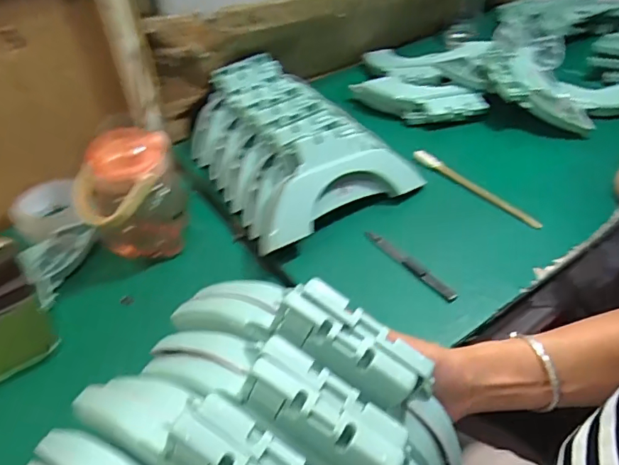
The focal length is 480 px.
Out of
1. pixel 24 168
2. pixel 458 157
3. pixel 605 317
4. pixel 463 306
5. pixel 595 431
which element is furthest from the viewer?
pixel 458 157

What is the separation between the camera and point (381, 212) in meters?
0.650

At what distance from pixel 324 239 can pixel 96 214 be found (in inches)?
10.40

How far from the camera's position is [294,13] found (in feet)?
2.256

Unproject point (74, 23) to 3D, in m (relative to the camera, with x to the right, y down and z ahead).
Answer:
(-0.271, -0.240, 0.556)

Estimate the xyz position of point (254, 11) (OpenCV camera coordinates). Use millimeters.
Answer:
(-76, -307, 671)

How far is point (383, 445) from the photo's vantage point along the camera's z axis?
0.265 metres

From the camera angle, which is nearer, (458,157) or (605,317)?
(605,317)

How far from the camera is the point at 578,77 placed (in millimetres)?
876

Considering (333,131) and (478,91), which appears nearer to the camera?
(333,131)

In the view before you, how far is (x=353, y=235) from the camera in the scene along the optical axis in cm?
61.1

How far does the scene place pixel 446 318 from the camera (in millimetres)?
517

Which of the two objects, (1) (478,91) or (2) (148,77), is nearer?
(2) (148,77)

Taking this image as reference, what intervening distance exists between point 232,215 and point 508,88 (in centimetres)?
48.9

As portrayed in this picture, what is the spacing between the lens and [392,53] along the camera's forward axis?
0.871m

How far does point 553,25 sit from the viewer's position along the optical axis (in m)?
0.931

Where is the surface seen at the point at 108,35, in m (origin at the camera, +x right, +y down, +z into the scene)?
(-0.235, -0.230, 0.567)

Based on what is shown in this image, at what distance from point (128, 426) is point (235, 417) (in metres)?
0.070

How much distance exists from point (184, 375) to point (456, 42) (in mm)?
863

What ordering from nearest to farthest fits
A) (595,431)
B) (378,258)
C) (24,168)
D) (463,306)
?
(595,431) → (463,306) → (378,258) → (24,168)

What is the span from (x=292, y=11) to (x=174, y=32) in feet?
0.548

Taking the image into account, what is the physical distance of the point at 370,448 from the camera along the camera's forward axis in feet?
0.863

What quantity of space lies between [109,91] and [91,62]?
0.041 metres
